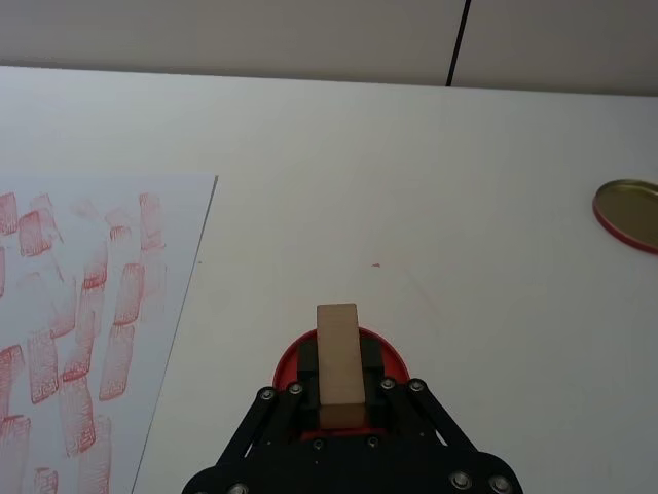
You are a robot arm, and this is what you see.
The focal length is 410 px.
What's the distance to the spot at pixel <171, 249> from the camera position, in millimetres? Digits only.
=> 252
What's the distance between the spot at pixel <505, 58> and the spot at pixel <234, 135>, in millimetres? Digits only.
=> 247
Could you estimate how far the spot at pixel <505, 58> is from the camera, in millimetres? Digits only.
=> 356
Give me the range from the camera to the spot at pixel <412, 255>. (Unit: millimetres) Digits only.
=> 253
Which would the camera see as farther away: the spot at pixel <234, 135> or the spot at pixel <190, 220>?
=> spot at pixel <234, 135>
